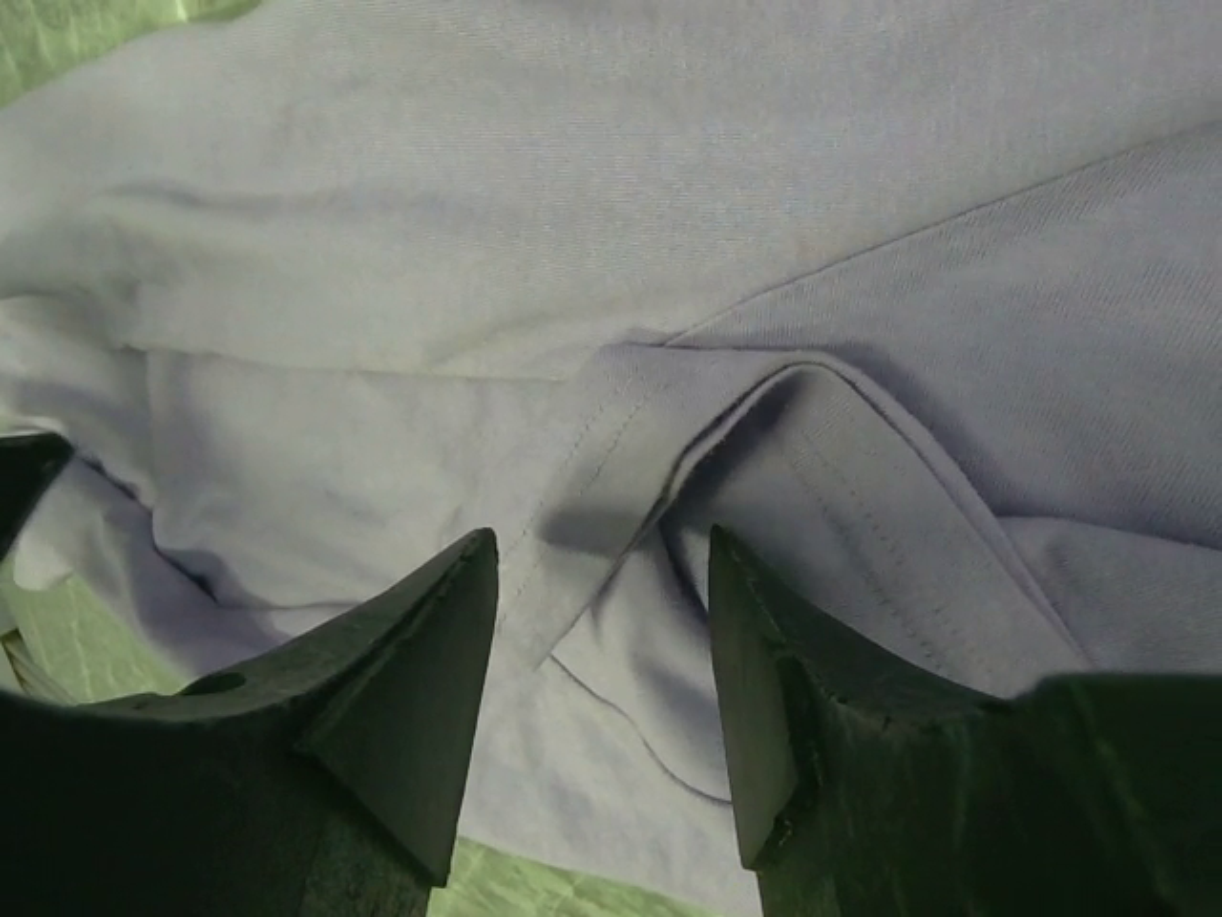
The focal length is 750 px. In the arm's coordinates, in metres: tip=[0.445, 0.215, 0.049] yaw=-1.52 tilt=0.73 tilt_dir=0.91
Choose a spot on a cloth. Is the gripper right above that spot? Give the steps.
Cloth: pixel (842, 281)
Going straight down, the gripper lands at: (625, 529)
Error right in the image ≈ 0.034 m
Error up in the image ≈ 0.051 m
Image right, in the arm's axes = (cos(yaw), sin(yaw)) = (cos(-1.52), sin(-1.52)) = (0.051, -0.999)
Image up, in the arm's axes = (-sin(yaw), cos(yaw)) = (0.999, 0.051)
Move = error right * image right + error up * image up = 0.034 * (0.051, -0.999) + 0.051 * (0.999, 0.051) = (0.053, -0.031) m
Goal = tip + move = (0.445, 0.215) + (0.053, -0.031) = (0.498, 0.184) m
Distance to move = sqrt(0.053^2 + (-0.031)^2) = 0.061 m
Lined up (within 0.02 m)? 0.061 >= 0.02, so no
